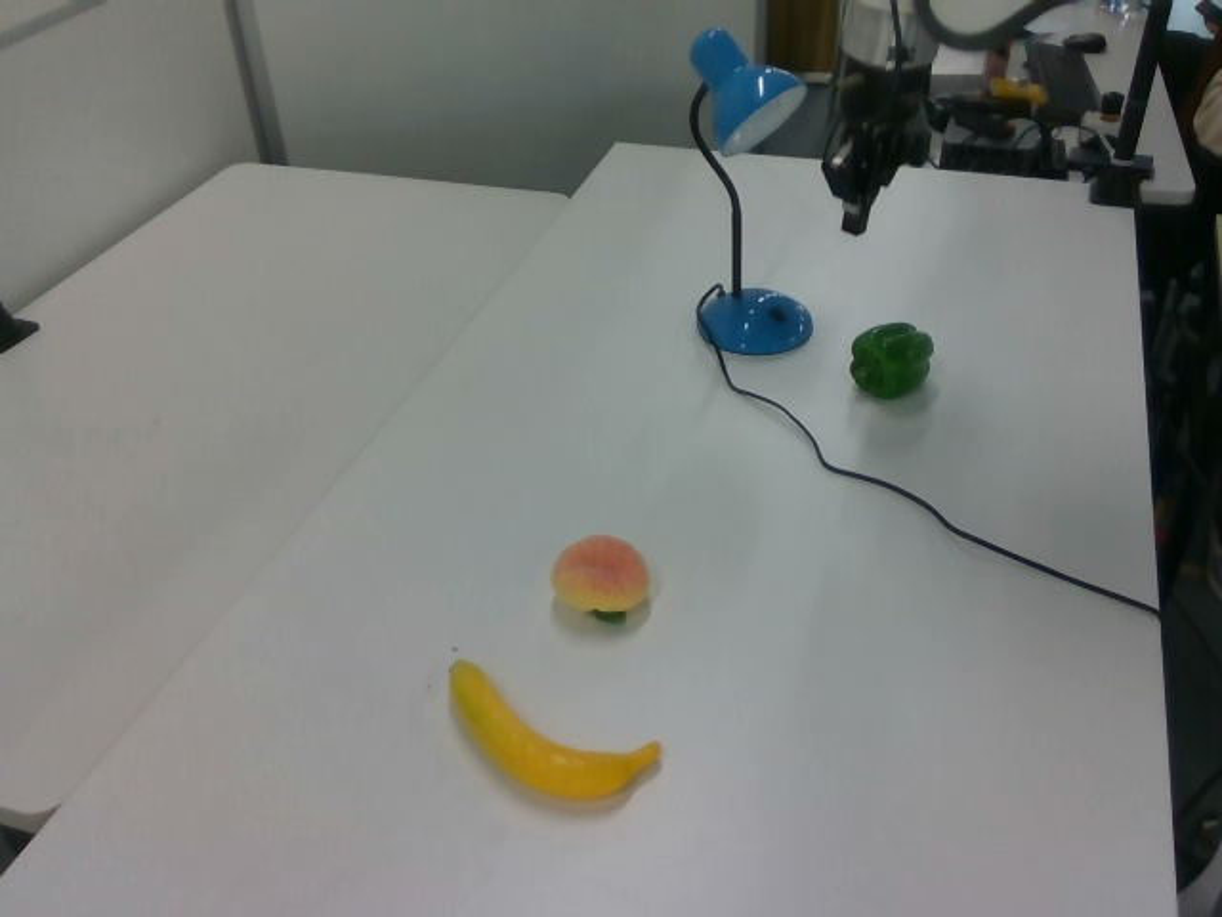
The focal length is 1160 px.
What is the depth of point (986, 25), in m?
0.898
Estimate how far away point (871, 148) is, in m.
1.107
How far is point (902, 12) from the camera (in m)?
1.009
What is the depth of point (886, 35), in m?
1.022
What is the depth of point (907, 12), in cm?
100.8
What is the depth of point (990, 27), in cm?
90.0
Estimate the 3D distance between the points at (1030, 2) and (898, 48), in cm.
16.0
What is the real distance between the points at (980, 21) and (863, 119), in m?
0.191
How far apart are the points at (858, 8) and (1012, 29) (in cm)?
17.0
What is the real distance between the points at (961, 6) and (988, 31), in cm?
2.9
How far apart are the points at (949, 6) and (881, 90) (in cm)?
16.1
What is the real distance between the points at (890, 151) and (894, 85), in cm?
8.6
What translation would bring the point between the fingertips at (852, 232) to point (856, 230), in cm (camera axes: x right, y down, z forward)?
0.1, 0.0, -1.1
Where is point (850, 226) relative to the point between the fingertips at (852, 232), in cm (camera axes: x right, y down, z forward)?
-0.5, -0.2, -1.7
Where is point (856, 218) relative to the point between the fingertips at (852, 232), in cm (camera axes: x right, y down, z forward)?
-0.1, -0.9, -2.3
